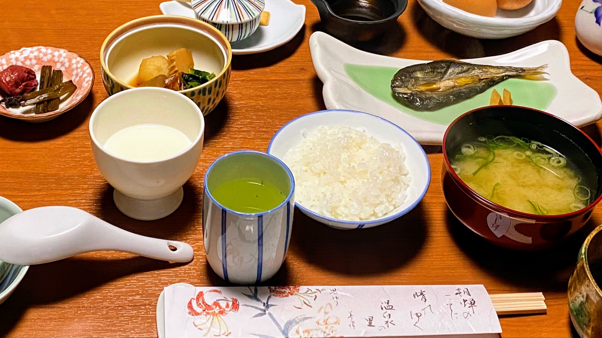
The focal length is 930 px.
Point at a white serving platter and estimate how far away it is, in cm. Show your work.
Position in the image: (435, 122)
Endpoints: (321, 79), (597, 94)
Apparent size = sqrt((597 - 321)^2 + (94 - 79)^2) = 276 px
Real size ≈ 22.5 cm
Distance from the camera = focal length * real size / apparent size = 930 * 22.5 / 276 = 75.8 cm
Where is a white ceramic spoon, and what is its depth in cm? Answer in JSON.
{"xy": [72, 239], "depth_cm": 58.6}
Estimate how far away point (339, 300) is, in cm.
59.1
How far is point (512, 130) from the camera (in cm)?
68.3
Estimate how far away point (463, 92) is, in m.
0.756
